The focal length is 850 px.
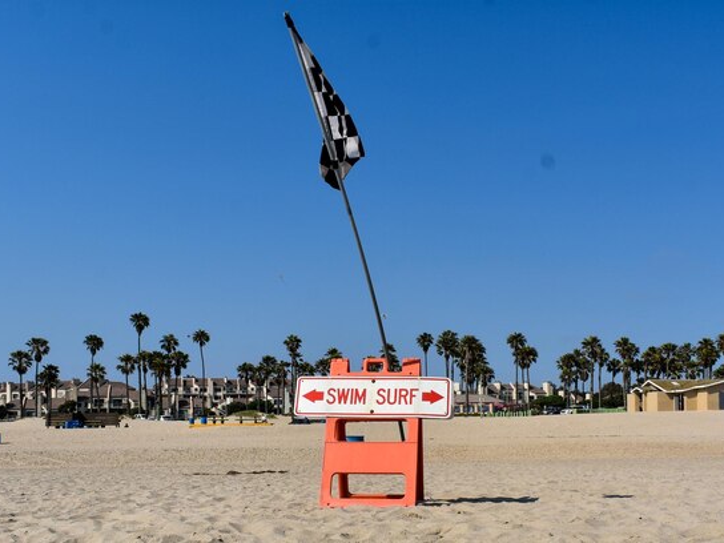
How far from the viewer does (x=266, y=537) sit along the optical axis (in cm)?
775

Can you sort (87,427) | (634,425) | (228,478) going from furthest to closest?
(87,427) > (634,425) > (228,478)

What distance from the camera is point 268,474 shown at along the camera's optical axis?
18.8 meters

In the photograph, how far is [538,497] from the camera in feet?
36.8

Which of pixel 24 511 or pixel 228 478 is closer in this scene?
pixel 24 511

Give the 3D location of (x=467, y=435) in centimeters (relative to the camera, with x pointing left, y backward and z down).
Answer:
(-553, -4445, 858)

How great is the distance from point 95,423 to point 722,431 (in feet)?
163

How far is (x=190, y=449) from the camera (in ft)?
115

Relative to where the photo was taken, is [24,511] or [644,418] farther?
[644,418]

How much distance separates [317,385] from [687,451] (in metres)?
22.6

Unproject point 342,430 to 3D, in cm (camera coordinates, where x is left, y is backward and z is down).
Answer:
(23, -1042, 194)

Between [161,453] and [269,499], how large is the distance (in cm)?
2219

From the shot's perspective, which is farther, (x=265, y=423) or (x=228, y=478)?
(x=265, y=423)

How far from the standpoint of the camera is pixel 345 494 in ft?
34.7

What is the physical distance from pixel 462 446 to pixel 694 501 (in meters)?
23.7

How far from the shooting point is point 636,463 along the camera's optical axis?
22.1 metres

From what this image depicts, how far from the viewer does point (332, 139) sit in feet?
36.5

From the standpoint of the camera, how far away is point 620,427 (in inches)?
2001

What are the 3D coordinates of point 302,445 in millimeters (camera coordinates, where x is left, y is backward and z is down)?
(2649, -38291, 7777)

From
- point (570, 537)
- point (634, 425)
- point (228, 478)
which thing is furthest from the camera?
point (634, 425)

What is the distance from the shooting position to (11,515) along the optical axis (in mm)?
9373

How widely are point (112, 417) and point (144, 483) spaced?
6059 cm

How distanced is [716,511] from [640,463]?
43.8 ft
